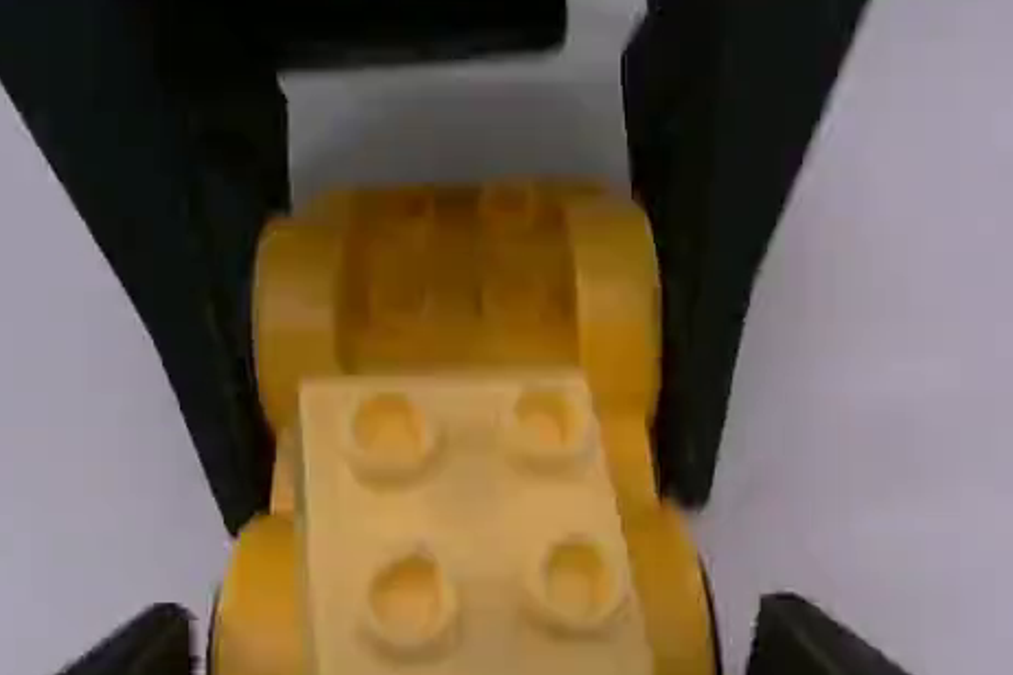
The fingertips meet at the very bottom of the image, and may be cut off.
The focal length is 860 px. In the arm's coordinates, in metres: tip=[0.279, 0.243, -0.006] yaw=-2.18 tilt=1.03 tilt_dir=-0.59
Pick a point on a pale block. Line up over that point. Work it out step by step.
Pale block: at (481, 564)
Where the gripper would land: (478, 647)
Offset right in the picture ≈ 0.001 m
Offset up in the picture ≈ 0.004 m
Picture right, in the arm's axes = (cos(yaw), sin(yaw)) = (cos(-2.18), sin(-2.18)) = (-0.572, -0.820)
Picture up, in the arm's axes = (-sin(yaw), cos(yaw)) = (0.820, -0.572)
Move = offset right × picture right + offset up × picture up = 0.001 × (-0.572, -0.820) + 0.004 × (0.820, -0.572) = (0.003, -0.003) m
Goal = tip + move = (0.279, 0.243) + (0.003, -0.003) = (0.282, 0.240) m
Length of the move = √(0.003² + (-0.003)²) = 0.004 m
Already lined up (within 0.02 m)? 0.004 < 0.02, so yes
